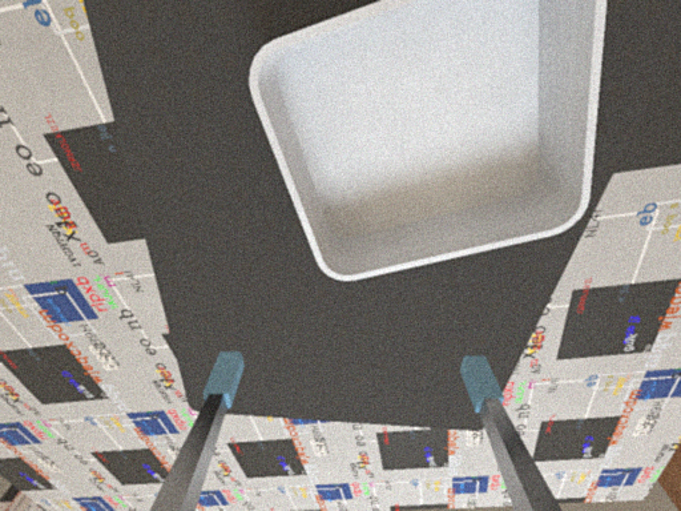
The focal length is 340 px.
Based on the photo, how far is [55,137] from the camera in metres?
0.269

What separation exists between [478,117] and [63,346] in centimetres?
49.3

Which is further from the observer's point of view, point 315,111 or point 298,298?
point 298,298

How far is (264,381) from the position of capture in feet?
1.364

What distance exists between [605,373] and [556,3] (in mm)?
390

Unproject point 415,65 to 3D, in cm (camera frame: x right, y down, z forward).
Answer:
(5.2, -13.0, 23.3)

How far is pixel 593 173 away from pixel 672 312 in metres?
0.195

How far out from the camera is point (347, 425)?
0.460 m

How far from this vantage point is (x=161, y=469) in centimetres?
53.3

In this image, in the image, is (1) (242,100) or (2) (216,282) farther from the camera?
(2) (216,282)

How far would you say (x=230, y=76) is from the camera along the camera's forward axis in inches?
9.55

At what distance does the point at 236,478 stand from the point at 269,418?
177 millimetres

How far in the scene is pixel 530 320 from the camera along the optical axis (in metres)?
0.354

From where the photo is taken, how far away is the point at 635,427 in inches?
17.56

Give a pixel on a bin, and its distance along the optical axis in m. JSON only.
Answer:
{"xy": [434, 127], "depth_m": 0.254}

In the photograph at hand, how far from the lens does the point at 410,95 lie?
0.797 ft

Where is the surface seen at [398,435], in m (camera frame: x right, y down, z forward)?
(0.080, 0.249, 0.469)

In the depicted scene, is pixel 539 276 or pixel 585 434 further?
pixel 585 434
